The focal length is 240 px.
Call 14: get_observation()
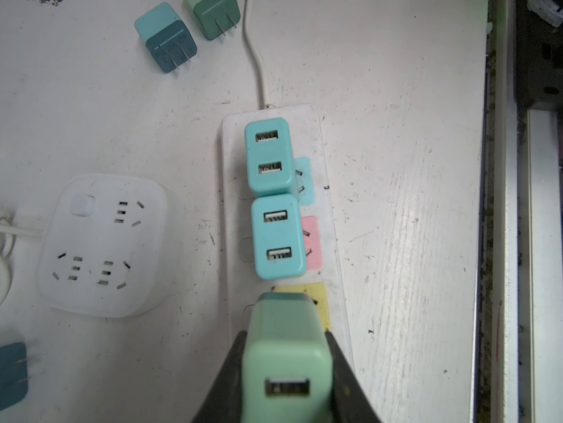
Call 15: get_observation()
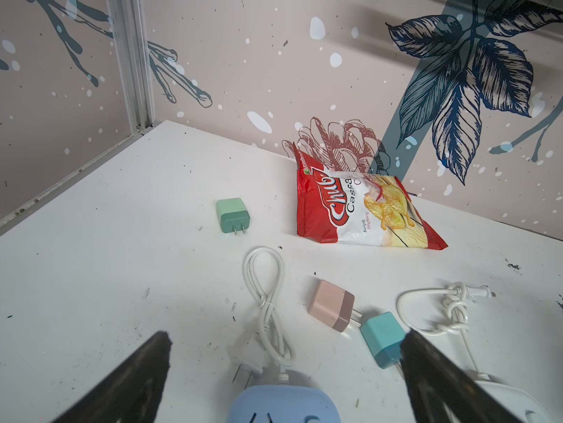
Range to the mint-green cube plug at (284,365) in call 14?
approx. 66 millimetres
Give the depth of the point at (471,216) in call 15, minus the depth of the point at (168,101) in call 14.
319 millimetres
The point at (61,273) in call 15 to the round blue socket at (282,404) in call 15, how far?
approx. 270 millimetres
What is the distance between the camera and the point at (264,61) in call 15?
approx. 474 millimetres
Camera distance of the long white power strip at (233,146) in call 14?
approx. 183 millimetres
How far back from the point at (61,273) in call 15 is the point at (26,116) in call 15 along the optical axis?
approx. 76 millimetres
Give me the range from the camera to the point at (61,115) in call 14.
approx. 243 millimetres
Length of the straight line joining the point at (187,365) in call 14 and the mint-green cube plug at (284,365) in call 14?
approx. 156 millimetres
